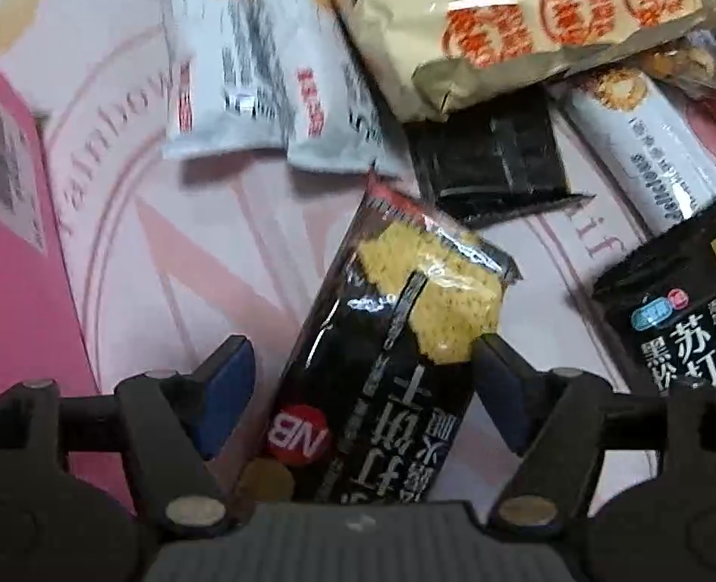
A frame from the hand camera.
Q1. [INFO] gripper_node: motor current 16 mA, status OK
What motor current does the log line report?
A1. 16 mA

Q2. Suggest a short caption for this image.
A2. Gripper reaching for a snack packet

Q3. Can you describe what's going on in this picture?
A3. A gripper with two dark fingers is positioned around a black snack packet with a red circle marked NB and a picture of a yellow cracker. More wrapped snacks in white, black and cream packaging lie around it on a pale surface printed with pinkish-red lettering and circles. Part of something pink shows along the left edge.

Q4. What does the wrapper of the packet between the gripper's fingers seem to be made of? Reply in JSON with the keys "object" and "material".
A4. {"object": "snack packet wrapper", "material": "shiny plastic film"}

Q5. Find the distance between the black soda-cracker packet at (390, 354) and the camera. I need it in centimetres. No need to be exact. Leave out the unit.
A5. 15

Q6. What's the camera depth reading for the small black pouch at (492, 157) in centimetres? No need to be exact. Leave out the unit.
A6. 18

